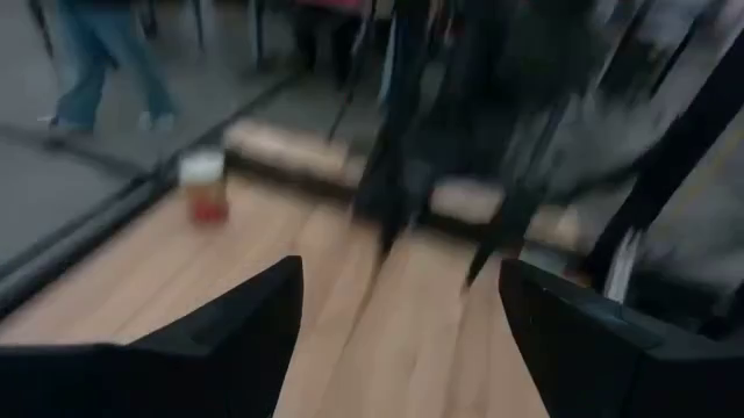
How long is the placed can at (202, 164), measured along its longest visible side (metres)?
0.118 meters
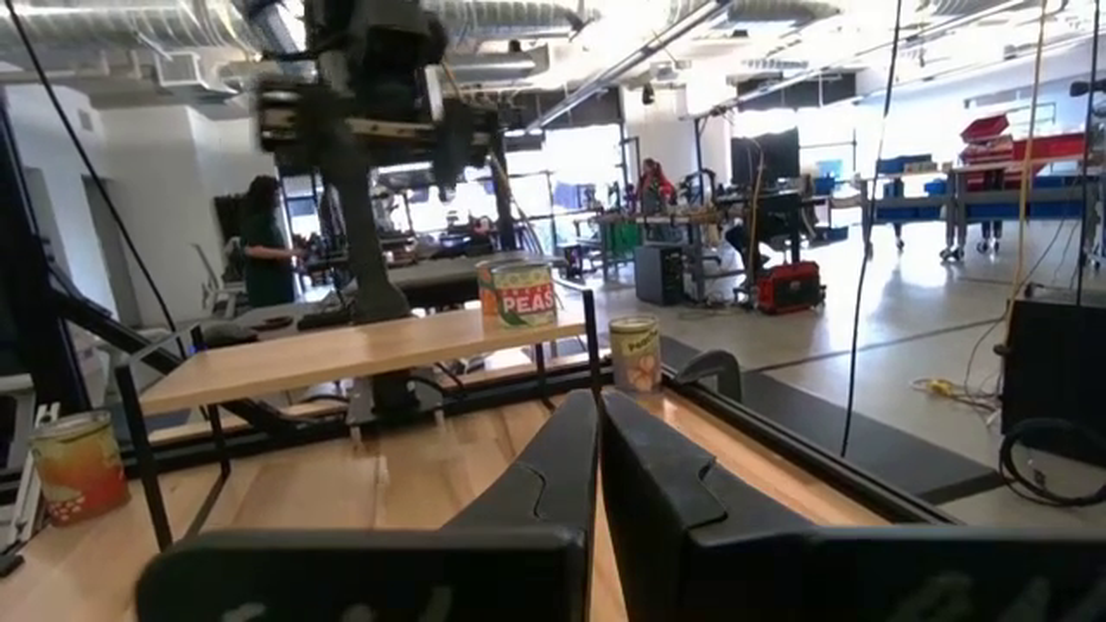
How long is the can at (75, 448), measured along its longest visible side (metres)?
0.106 meters
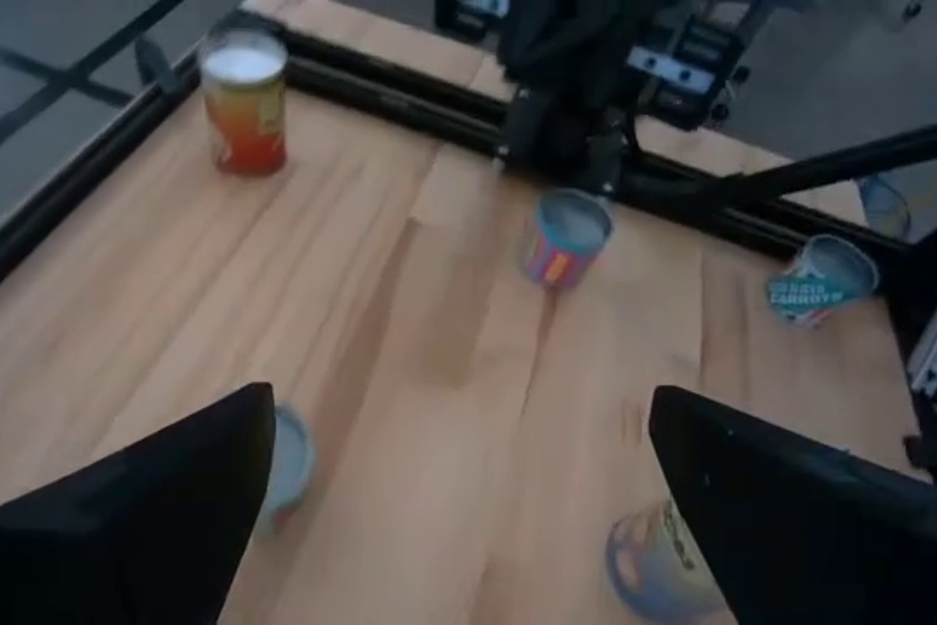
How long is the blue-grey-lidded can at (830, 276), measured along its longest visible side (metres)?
0.088 meters
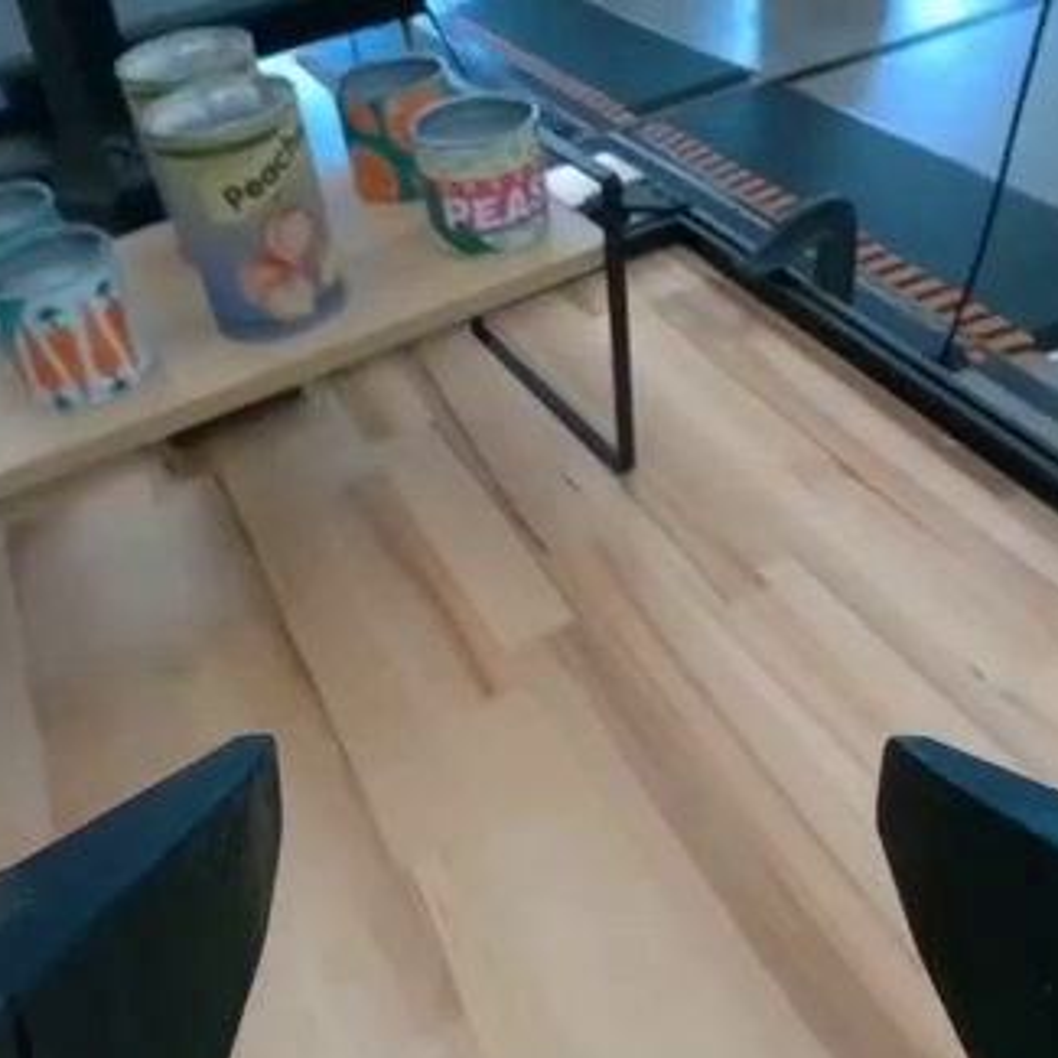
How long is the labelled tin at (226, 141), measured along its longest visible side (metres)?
0.113 meters
